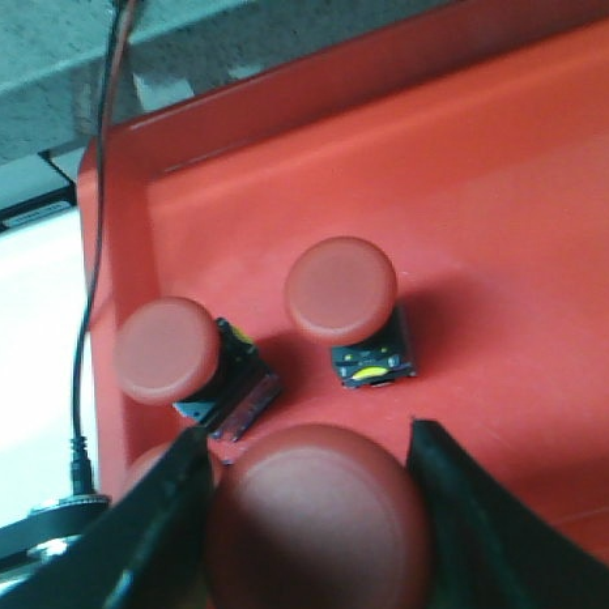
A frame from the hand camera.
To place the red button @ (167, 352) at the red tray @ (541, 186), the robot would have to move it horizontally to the right in the image.
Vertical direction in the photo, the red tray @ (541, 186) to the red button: down.
